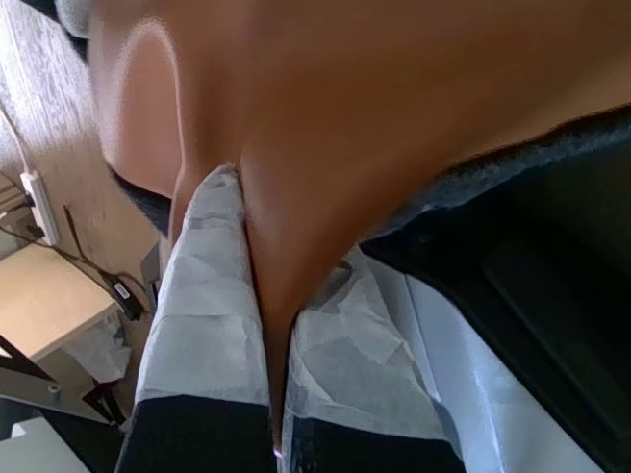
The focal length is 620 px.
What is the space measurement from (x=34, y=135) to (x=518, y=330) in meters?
1.363

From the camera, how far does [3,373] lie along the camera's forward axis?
48.3cm

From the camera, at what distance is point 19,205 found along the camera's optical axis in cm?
156.4

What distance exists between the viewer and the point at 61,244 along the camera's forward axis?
1630 mm

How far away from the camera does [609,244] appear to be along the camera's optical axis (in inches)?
23.47

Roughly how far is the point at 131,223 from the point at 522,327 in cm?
103.4

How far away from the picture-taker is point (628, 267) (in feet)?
1.953

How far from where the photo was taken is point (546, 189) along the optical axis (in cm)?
60.9

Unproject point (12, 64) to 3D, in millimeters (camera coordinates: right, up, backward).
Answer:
(-720, 410, -1367)

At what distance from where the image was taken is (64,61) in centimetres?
116.1

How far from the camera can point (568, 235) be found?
1.941 ft

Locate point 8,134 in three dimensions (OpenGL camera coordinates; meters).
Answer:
(-0.842, 0.282, -1.579)

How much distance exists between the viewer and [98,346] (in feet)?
4.769

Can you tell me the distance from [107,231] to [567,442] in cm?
119.3

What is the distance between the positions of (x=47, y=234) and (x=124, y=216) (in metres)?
0.442

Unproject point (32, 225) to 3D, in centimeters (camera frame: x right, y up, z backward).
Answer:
(-78.1, 3.0, -160.6)
